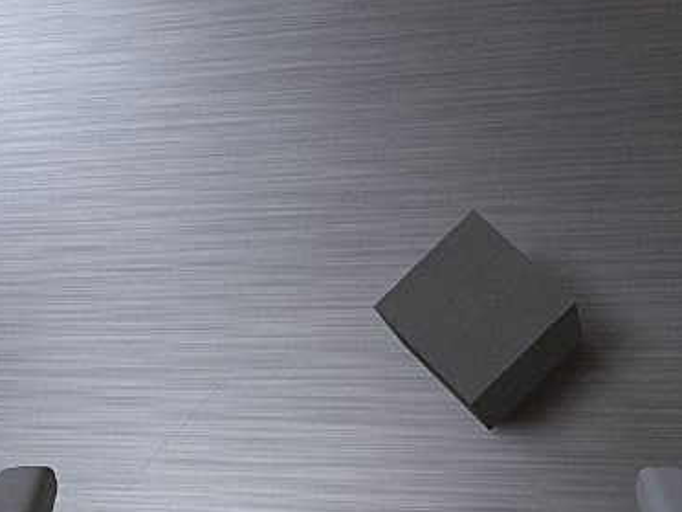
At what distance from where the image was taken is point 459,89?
28.0 cm

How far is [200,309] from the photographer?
278 mm

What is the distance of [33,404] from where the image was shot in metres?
0.281

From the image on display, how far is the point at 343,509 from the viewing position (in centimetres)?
25.1

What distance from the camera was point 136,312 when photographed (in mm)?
283

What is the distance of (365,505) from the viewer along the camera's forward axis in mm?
250

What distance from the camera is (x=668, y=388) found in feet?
0.791
